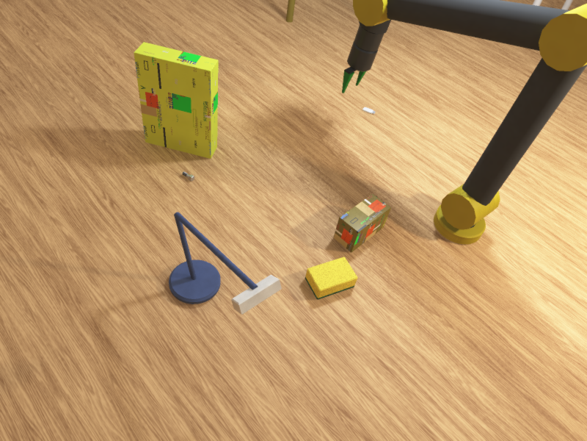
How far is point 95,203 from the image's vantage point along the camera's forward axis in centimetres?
124.0

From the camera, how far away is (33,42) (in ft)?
5.507

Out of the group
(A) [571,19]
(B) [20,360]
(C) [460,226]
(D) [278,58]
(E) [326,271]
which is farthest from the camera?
(D) [278,58]

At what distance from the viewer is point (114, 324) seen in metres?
1.029

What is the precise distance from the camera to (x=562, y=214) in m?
1.437

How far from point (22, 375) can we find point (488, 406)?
0.933m

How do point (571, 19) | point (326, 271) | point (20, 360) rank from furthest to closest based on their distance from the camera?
point (326, 271) → point (20, 360) → point (571, 19)

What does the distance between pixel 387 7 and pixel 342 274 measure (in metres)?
0.659

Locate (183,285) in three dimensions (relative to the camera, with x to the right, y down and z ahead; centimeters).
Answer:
(-24.7, 14.5, 109.3)

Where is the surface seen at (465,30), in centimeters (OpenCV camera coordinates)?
(37.4, -41.3, 106.1)

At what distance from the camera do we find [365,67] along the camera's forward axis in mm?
1354

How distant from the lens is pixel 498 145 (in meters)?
1.103

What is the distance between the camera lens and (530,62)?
203.8 centimetres

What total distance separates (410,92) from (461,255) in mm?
743

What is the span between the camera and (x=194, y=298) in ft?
3.523

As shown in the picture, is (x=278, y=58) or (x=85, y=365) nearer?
(x=85, y=365)

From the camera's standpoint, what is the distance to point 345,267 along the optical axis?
1157 mm

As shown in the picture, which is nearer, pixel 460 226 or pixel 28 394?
pixel 28 394

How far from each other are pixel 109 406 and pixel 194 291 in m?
0.284

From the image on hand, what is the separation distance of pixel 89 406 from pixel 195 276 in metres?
0.334

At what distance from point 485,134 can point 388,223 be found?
23.34 inches

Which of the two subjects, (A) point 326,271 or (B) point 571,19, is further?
(A) point 326,271

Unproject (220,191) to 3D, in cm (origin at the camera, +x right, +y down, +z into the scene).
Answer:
(-19.8, -7.9, 132.4)
